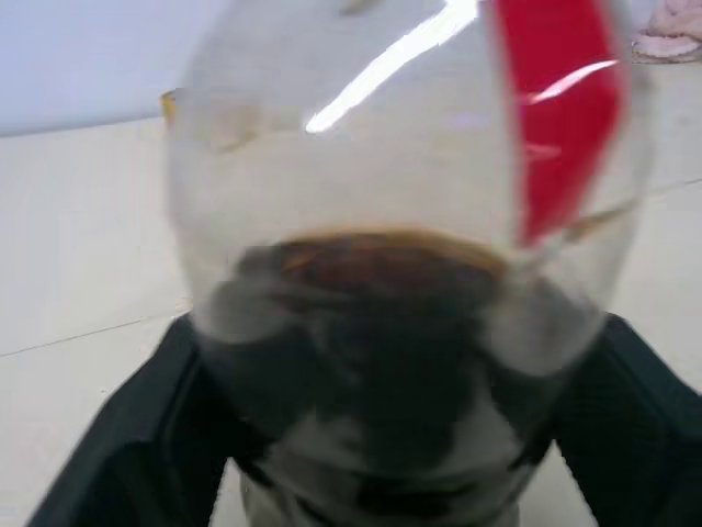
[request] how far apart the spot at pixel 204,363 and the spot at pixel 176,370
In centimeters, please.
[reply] 0.7 cm
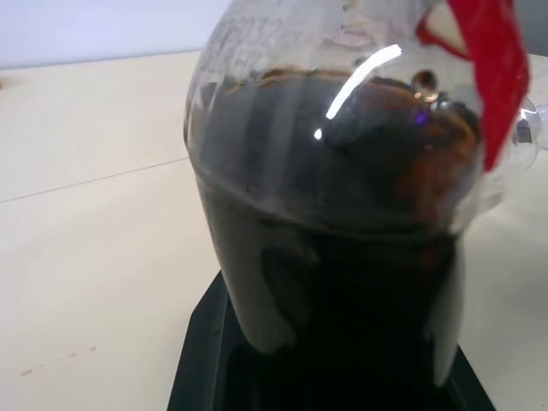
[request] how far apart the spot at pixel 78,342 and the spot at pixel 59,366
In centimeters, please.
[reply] 1.0 cm
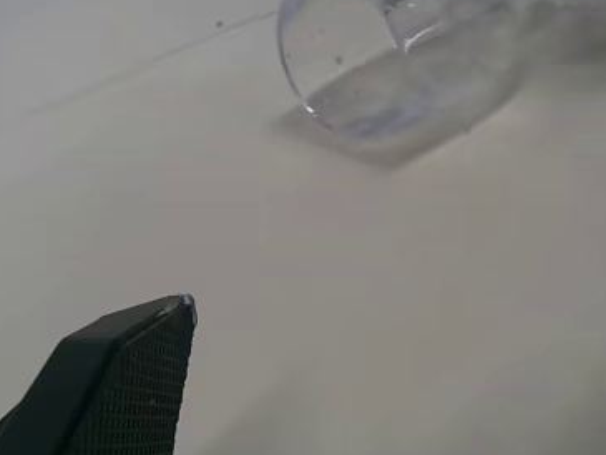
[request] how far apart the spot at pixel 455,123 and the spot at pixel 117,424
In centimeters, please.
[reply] 20.2 cm
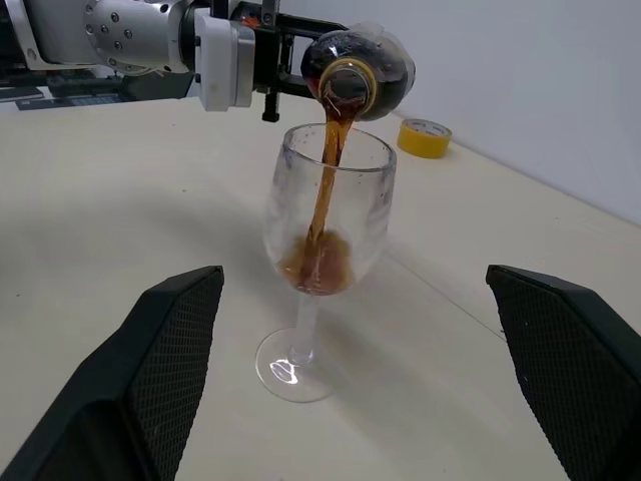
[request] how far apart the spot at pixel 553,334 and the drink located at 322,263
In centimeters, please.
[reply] 14.4 cm
